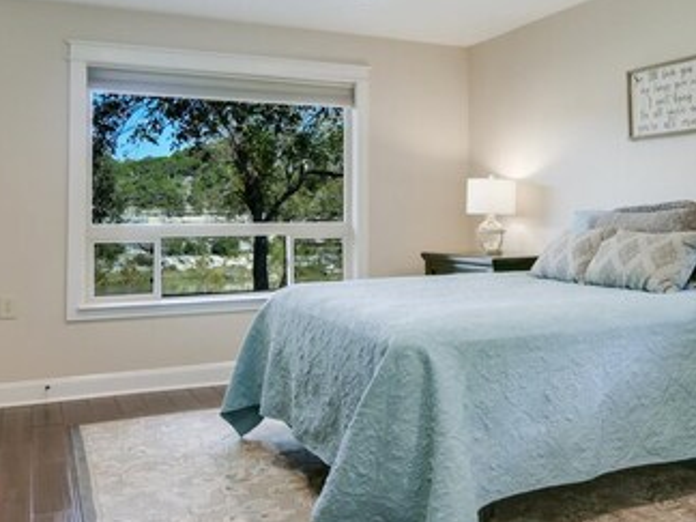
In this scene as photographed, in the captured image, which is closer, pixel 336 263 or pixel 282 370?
pixel 282 370

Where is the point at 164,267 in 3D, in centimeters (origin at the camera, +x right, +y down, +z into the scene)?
(-116, 3, 481)

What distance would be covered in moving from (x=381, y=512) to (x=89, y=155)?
307 cm

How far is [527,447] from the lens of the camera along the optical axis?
2.40 meters

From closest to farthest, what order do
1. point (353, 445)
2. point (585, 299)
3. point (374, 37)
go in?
point (353, 445) < point (585, 299) < point (374, 37)

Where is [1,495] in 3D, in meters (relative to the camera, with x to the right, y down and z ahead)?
(-1.32, 0.89, 3.01)

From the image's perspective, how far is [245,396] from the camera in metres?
3.57

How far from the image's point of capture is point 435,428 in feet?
7.28

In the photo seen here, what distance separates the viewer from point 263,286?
16.7 feet

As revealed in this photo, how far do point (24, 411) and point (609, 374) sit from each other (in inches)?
125

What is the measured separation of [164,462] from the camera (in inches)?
131

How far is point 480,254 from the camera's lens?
4991 millimetres

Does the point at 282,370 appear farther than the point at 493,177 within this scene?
No

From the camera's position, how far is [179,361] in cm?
478

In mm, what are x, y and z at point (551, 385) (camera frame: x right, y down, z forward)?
(664, 401, 2429)

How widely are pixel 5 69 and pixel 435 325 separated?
320 centimetres

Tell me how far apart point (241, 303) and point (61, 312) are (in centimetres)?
108

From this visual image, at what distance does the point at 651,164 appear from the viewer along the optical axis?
3.88m

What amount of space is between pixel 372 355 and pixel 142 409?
2228 mm

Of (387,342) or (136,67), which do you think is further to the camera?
(136,67)

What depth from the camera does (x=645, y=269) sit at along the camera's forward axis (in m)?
3.15

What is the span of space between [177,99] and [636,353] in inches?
132

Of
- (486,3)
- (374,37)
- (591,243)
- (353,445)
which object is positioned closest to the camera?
(353,445)
